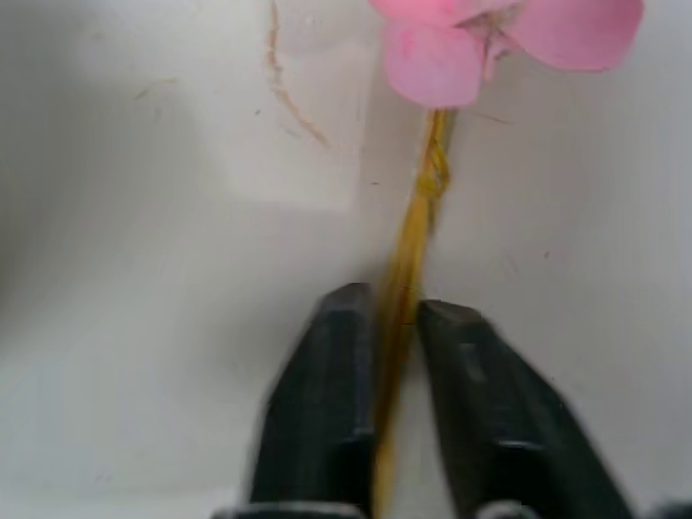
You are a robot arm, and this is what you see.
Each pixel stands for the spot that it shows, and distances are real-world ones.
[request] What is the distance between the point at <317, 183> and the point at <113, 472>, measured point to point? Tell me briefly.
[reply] Straight line: 7.4 cm.
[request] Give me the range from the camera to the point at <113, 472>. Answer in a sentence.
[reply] I'd estimate 10.3 cm.
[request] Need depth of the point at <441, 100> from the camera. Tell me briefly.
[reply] 9.0 cm, roughly.
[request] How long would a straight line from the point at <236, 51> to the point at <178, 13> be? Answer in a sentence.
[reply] It comes to 1.5 cm.
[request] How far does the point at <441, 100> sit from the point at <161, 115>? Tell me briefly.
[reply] About 5.9 cm.
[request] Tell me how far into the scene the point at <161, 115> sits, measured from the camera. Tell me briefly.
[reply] Around 10.6 cm.
